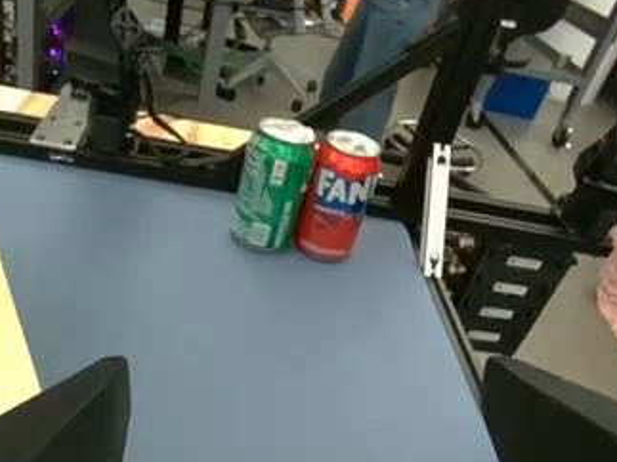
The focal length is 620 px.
Check the photo: how much farther is pixel (0,317) than pixel (33,417) (centimetres)?
Answer:
18.6
Identify whichever of pixel (102,243) and pixel (612,291) lies farther from the camera.
Answer:
pixel (612,291)
Which is closer: pixel (86,428), pixel (86,226)?
Answer:
pixel (86,428)
Depth of pixel (161,216) from the viewer (centimetres)?
Answer:
65.5
